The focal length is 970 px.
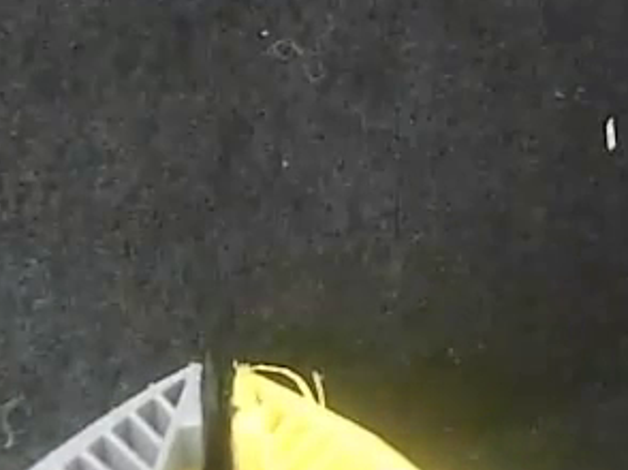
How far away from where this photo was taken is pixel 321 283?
155 millimetres

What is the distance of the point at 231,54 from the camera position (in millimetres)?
156

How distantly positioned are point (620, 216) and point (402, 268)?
0.118ft

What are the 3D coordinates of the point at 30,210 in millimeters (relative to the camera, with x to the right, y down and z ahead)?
(-45, -4, 155)

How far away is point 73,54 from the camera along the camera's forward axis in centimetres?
15.7

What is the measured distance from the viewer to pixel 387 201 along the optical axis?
0.155 m

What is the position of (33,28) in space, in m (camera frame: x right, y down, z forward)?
(-0.045, -0.033, 0.157)

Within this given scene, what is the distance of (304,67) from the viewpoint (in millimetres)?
156

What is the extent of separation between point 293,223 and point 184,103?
1.03 inches

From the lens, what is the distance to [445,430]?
15.3 centimetres

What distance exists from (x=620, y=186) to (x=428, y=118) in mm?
33

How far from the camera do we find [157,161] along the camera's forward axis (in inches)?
6.13

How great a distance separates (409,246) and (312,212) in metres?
0.016

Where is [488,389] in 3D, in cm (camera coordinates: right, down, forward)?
(2.8, 2.5, 15.3)

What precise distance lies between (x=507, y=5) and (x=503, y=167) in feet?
0.086

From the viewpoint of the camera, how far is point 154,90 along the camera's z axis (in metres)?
0.156

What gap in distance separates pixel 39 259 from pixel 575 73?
91 millimetres

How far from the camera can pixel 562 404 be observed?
0.502ft
